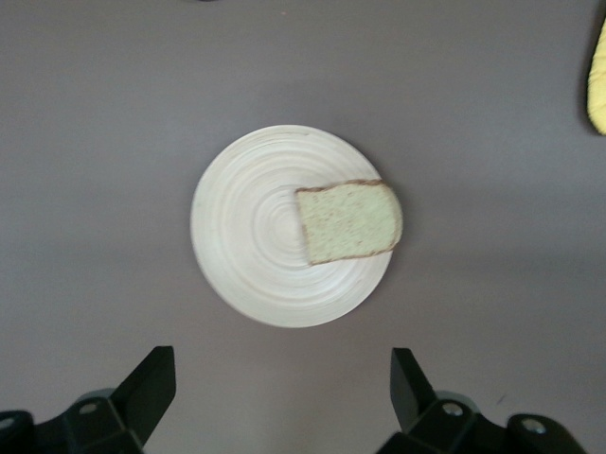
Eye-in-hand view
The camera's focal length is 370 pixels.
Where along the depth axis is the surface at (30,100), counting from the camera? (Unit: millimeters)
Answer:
roughly 598 millimeters
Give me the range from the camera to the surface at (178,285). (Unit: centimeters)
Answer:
roughly 62.5 centimeters
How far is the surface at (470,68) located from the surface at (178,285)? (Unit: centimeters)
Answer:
roughly 56.1 centimeters
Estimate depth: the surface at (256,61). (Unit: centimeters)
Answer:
roughly 54.4 centimeters
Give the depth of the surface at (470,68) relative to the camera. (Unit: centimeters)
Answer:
roughly 50.7 centimeters
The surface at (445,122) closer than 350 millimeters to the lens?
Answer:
nope
